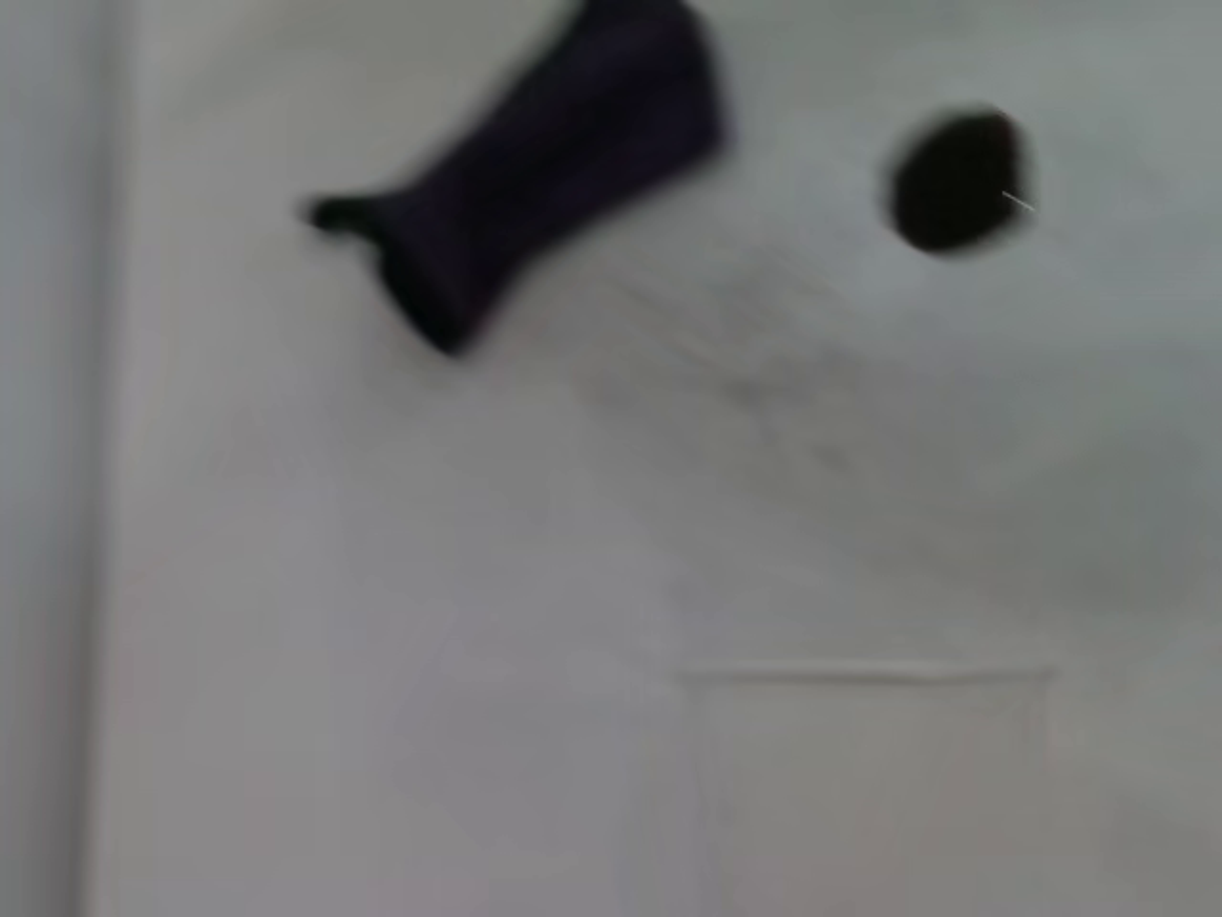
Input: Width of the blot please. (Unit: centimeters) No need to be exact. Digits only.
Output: 3
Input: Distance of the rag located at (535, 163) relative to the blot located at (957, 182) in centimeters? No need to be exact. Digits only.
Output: 12
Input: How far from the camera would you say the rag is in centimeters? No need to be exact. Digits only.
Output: 33
